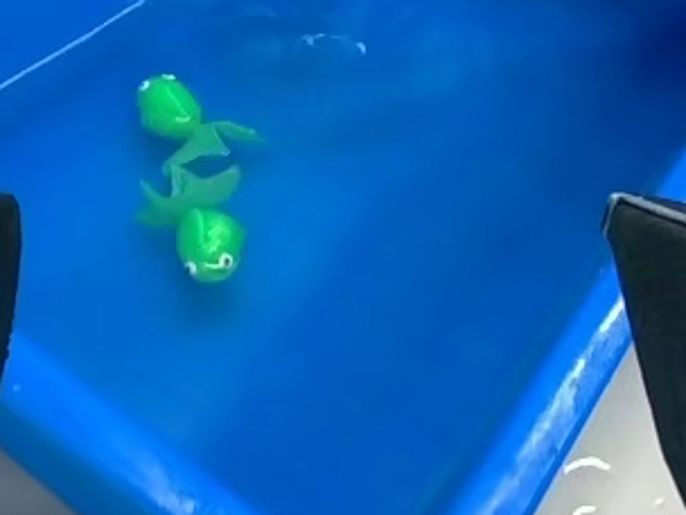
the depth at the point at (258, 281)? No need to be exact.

23cm.

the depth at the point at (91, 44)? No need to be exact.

27cm.

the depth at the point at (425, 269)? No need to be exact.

25cm.

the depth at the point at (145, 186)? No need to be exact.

24cm.

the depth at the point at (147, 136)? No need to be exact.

26cm.

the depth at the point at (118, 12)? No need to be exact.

28cm.

